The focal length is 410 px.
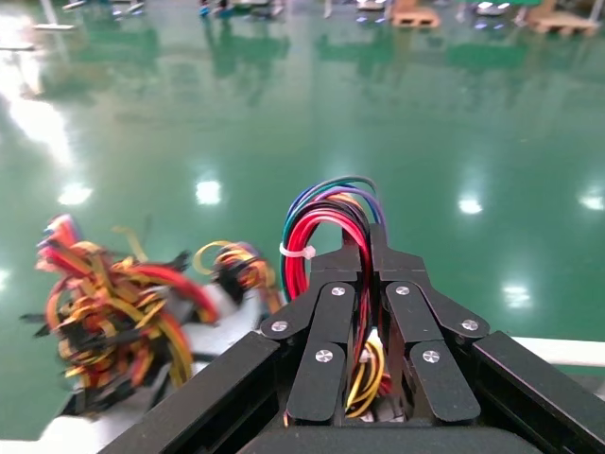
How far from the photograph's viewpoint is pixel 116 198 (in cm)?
204.0

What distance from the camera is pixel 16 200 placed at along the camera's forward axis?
2.03 m

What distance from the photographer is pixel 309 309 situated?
10.8 centimetres

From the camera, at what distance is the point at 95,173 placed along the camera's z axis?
86.74 inches
